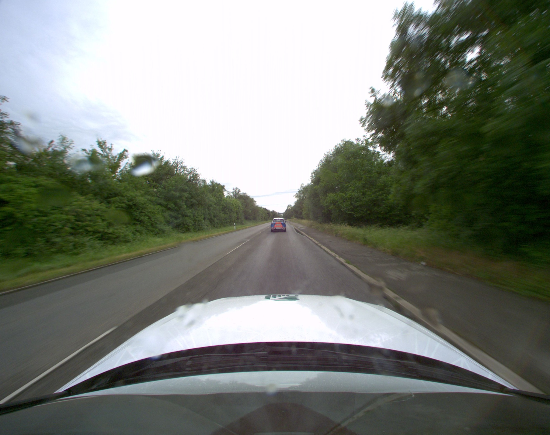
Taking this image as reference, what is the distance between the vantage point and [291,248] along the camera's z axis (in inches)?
392

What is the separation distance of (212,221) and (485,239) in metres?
31.6

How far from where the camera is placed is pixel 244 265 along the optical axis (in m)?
6.55

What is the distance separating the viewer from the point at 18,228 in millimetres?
8531

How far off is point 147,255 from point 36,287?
14.5 ft

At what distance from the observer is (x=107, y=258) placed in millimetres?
9396

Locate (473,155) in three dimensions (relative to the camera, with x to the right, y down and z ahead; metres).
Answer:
(4.15, -1.28, 4.38)

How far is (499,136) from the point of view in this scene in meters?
3.37

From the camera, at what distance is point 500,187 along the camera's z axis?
3.99 metres

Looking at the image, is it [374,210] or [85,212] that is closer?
[85,212]

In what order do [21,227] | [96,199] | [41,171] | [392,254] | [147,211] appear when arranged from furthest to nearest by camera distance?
[147,211] > [96,199] > [41,171] > [21,227] > [392,254]

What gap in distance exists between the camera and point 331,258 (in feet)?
24.5

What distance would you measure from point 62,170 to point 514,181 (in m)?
20.4

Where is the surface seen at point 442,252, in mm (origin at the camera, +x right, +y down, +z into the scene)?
(4313, 949, 5439)

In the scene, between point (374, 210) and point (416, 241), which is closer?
point (416, 241)

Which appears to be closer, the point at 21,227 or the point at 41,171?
the point at 21,227

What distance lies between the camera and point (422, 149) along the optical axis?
501 cm

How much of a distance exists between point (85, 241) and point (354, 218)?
59.2 feet

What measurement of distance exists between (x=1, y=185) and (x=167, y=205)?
49.1ft

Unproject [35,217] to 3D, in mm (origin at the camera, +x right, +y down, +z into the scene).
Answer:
(-11114, 57, 9413)

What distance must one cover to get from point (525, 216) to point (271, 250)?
743 centimetres

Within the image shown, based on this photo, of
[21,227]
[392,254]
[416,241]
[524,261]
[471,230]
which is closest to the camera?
[524,261]

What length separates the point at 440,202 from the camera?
4474mm
